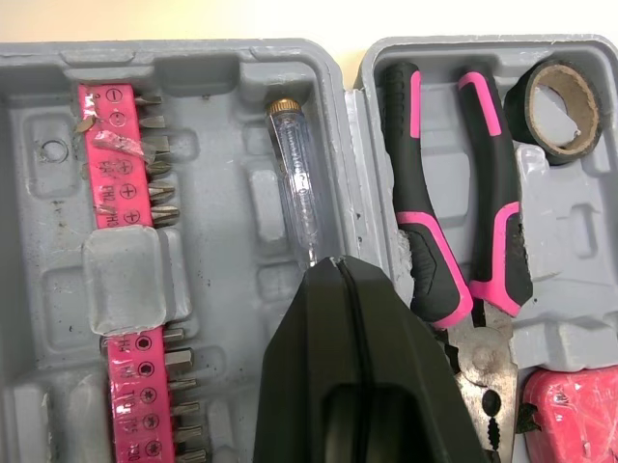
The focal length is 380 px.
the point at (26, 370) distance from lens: 11.3 cm
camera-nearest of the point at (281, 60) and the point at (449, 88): The point at (281, 60)
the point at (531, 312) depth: 15.1 cm
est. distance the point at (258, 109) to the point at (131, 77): 4.2 cm
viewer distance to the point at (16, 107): 12.2 cm
